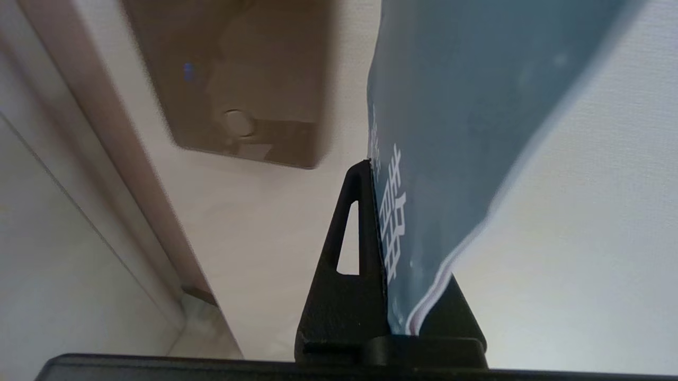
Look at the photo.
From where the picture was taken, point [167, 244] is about 75.7 centimetres away.
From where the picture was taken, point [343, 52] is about 14.1 centimetres away.
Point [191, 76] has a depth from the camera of 14.5 centimetres.
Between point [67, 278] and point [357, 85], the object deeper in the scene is point [67, 278].
